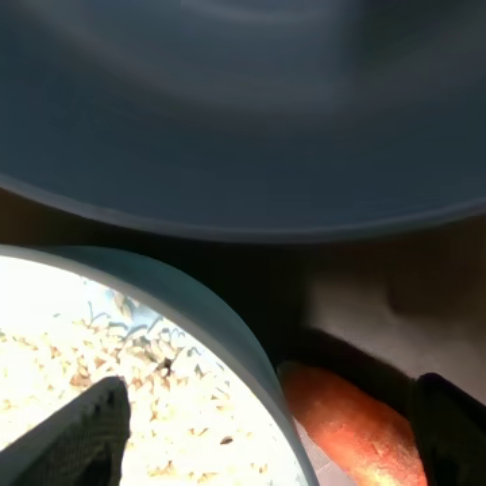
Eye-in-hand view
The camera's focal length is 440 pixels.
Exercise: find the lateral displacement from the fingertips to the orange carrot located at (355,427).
0.022 m to the right
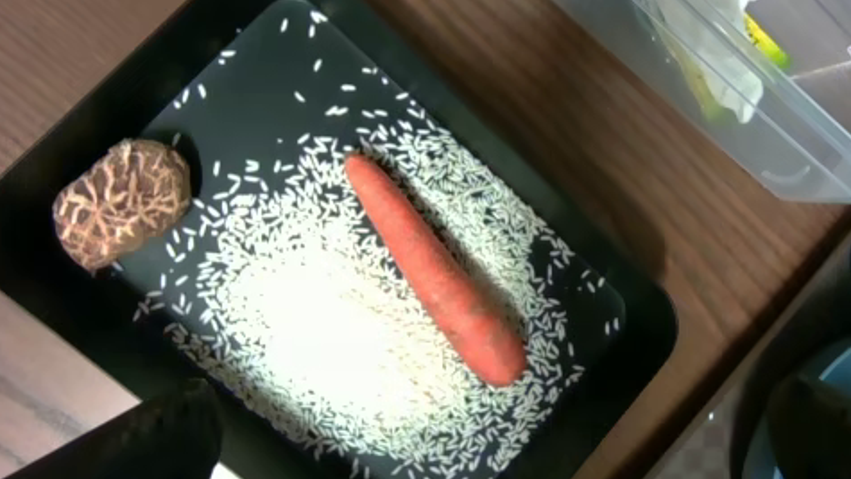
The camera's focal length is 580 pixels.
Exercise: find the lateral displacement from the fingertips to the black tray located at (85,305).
0.187 m to the left
